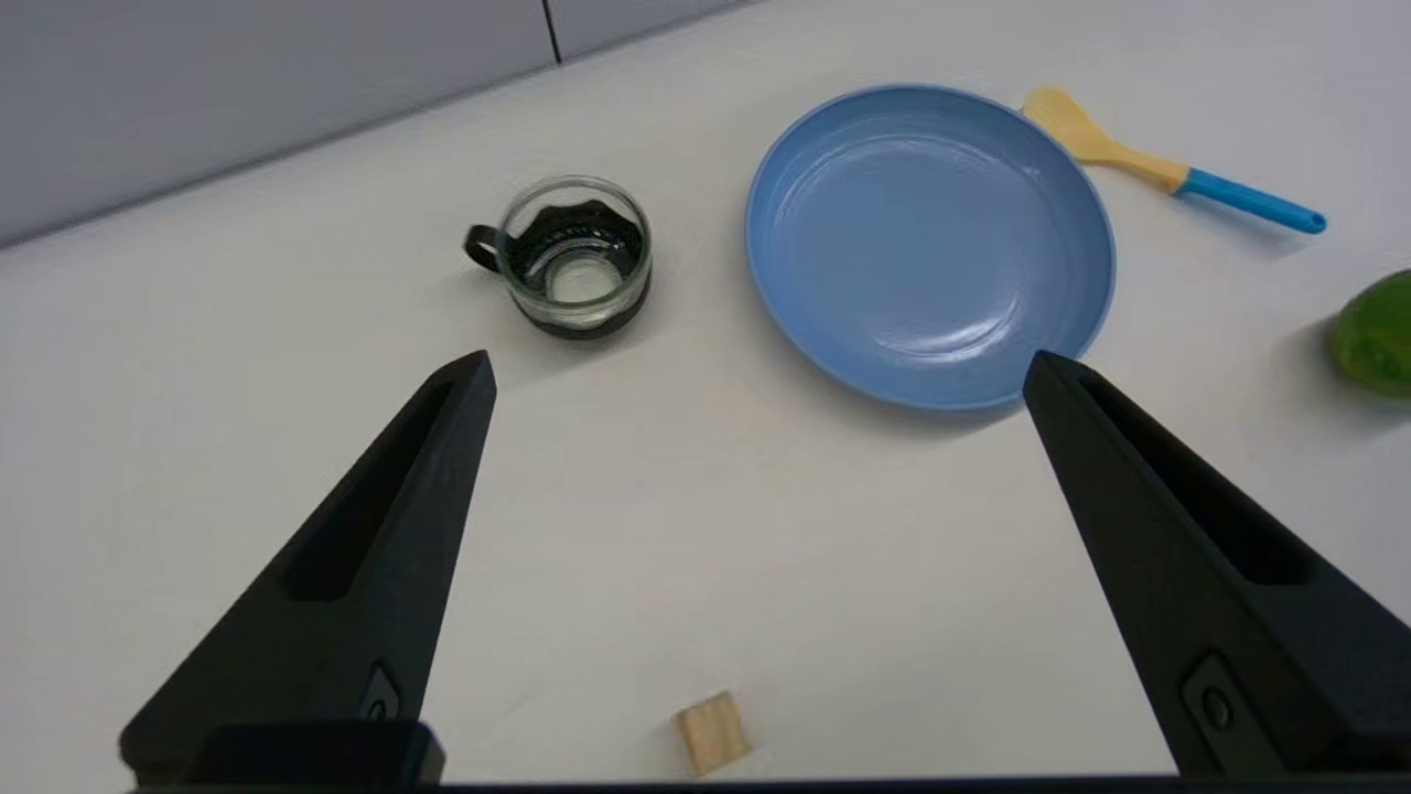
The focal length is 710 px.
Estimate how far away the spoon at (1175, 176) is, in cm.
41.6
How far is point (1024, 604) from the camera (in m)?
0.344
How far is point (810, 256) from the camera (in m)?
0.401
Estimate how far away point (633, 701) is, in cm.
32.8
